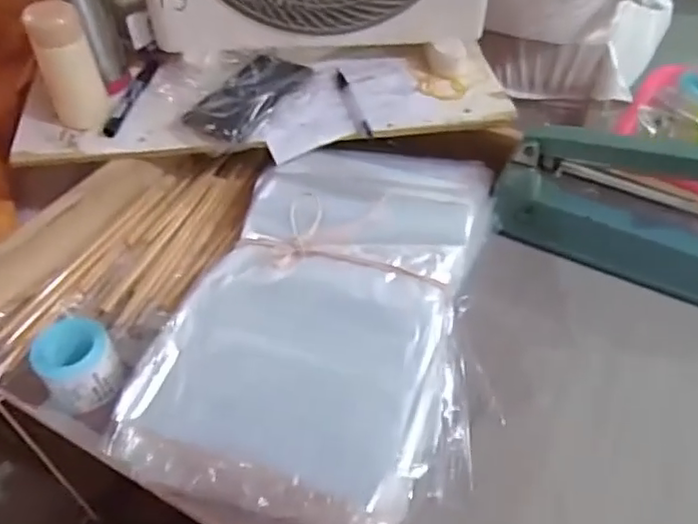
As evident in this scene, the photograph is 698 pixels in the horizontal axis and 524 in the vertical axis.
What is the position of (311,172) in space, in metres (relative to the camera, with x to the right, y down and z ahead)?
(-0.038, -0.094, 0.646)

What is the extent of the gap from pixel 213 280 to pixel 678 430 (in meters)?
0.429

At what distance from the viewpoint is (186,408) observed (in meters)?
0.477

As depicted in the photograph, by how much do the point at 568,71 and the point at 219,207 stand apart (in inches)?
24.39

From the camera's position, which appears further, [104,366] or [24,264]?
[24,264]

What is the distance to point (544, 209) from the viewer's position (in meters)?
0.635

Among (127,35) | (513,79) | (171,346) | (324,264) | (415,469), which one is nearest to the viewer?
(415,469)

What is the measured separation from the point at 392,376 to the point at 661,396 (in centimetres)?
25.5

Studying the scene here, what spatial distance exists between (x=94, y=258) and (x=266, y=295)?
0.214 m

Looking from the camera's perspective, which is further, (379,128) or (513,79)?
(513,79)

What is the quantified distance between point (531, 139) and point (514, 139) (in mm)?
54

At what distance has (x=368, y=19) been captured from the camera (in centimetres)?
71.9

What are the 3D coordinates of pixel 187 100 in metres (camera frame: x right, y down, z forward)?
(-0.186, -0.188, 0.726)

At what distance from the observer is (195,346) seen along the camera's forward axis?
0.499 metres

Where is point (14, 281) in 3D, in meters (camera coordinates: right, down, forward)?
(-0.310, 0.018, 0.595)

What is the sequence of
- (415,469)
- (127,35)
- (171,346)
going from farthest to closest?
(127,35)
(171,346)
(415,469)

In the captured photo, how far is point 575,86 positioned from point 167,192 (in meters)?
0.661

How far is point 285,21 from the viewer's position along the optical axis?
0.707m

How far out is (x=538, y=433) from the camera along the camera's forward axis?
51.9 centimetres

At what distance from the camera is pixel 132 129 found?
2.285 ft

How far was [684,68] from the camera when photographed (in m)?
0.776

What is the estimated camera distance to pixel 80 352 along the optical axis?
1.773 feet
